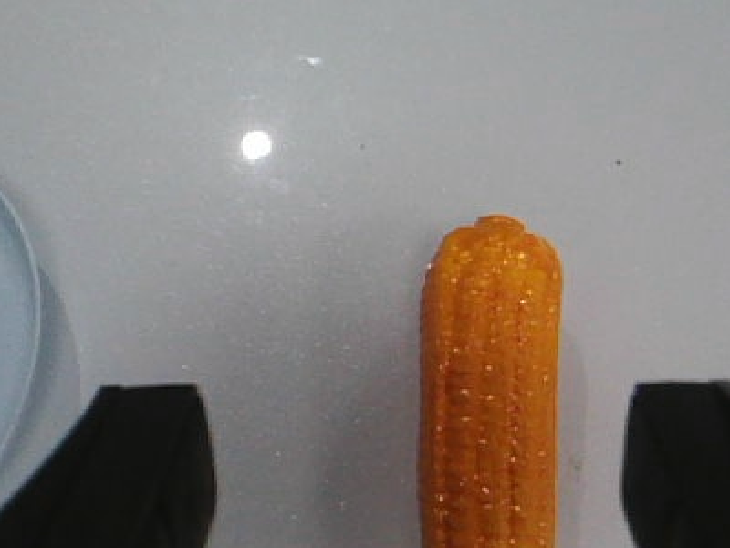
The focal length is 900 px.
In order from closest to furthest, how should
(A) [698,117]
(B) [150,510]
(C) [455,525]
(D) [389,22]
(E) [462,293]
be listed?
(B) [150,510] < (C) [455,525] < (E) [462,293] < (A) [698,117] < (D) [389,22]

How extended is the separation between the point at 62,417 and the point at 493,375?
150 mm

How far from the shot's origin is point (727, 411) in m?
0.10

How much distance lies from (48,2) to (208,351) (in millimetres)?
176

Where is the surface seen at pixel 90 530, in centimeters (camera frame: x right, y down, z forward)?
(-2.6, 2.4, 8.9)

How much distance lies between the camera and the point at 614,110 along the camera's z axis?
1.151 ft

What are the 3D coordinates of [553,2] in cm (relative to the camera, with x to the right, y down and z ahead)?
(8.0, -11.5, 37.1)

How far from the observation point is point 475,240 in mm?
289

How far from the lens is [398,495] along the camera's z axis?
30.2cm

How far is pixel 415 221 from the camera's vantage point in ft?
1.11

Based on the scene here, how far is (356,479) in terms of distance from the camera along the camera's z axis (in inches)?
12.00

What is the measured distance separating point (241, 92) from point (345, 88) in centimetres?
4.2

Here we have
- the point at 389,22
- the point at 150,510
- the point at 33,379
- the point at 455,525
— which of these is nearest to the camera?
the point at 150,510

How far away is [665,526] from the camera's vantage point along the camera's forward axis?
98 mm

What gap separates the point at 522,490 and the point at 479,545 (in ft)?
0.06

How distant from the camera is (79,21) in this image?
380mm

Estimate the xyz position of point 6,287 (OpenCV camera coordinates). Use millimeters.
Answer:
(-130, 5, 335)

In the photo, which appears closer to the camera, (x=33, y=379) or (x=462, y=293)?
(x=462, y=293)

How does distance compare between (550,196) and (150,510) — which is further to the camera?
(550,196)

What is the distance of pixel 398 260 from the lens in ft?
1.09

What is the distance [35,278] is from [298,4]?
15.6 centimetres

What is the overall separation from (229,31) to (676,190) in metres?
0.19

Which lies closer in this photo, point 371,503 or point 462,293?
point 462,293
